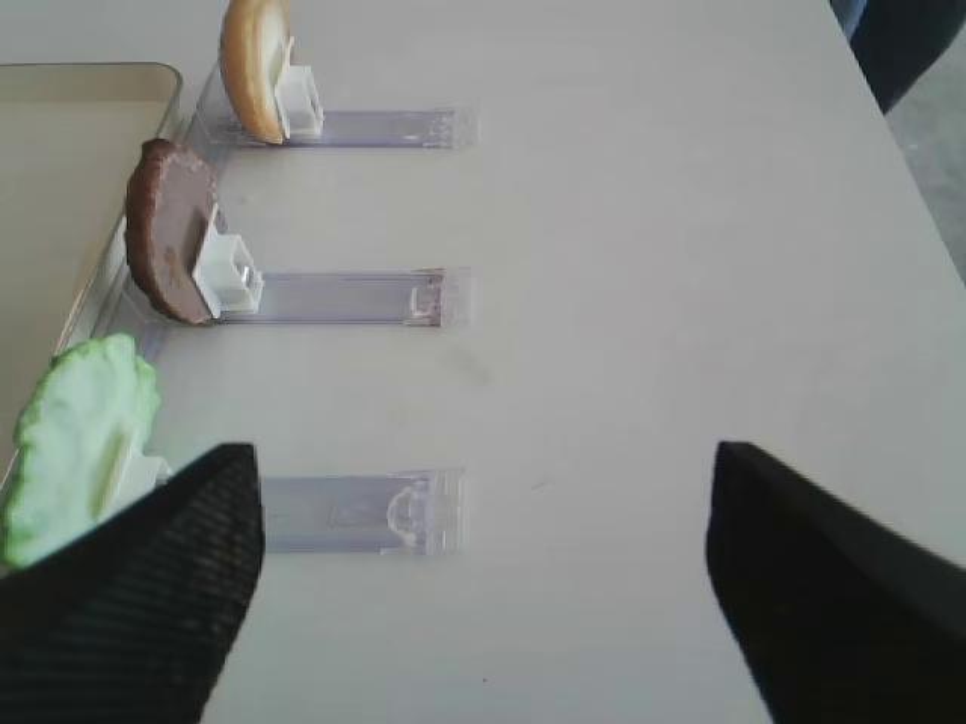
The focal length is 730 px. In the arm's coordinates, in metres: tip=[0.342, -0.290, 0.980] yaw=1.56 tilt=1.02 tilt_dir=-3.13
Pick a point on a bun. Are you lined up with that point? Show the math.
Bun: at (257, 33)
Spot straight below the gripper: (500, 721)
Gap right in the picture ≈ -0.131 m
Gap up in the picture ≈ 0.335 m
Picture right, in the arm's axes = (cos(yaw), sin(yaw)) = (cos(1.56), sin(1.56)) = (0.011, 1.000)
Picture up, in the arm's axes = (-sin(yaw), cos(yaw)) = (-1.000, 0.011)
Move = gap right * picture right + gap up * picture up = -0.131 * (0.011, 1.000) + 0.335 * (-1.000, 0.011) = (-0.336, -0.127) m
New position = tip + move = (0.342, -0.290) + (-0.336, -0.127) = (0.006, -0.417) m
Distance to move = sqrt((-0.336)^2 + (-0.127)^2) = 0.359 m
Lined up (within 0.02 m)? 0.359 >= 0.02, so no
